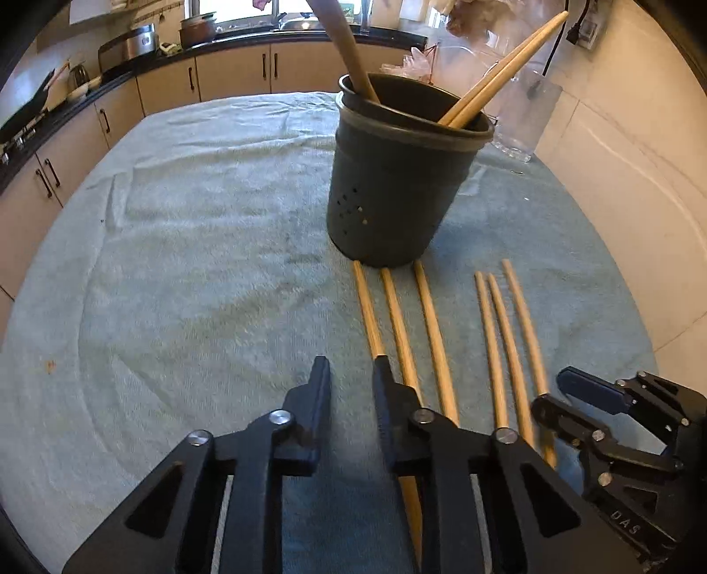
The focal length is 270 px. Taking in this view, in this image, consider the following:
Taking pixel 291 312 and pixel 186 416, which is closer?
pixel 186 416

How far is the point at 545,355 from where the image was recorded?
15.0 cm

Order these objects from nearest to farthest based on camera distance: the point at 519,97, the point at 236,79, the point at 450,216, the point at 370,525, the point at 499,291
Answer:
1. the point at 370,525
2. the point at 499,291
3. the point at 450,216
4. the point at 519,97
5. the point at 236,79

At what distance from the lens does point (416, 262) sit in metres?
0.17

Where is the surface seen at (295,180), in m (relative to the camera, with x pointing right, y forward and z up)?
(-0.047, 0.210, 0.095)

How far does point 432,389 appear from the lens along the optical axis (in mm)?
132

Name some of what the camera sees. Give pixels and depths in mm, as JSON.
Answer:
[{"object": "dark utensil holder", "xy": [393, 176], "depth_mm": 113}, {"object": "towel-covered table", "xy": [176, 264], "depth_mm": 152}]

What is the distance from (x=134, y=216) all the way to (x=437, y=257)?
24.9 cm

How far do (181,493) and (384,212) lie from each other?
0.461ft

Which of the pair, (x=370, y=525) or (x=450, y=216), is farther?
(x=450, y=216)

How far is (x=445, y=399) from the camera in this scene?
0.411 ft

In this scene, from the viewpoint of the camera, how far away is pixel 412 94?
0.13 metres

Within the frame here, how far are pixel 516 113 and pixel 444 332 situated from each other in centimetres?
36.4

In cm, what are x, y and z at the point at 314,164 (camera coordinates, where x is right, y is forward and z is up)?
(-3.4, 22.6, 11.7)

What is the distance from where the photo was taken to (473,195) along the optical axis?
0.765 feet

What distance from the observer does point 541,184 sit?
0.29 m

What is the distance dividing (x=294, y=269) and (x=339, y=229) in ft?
0.12

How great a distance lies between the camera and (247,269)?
157 millimetres
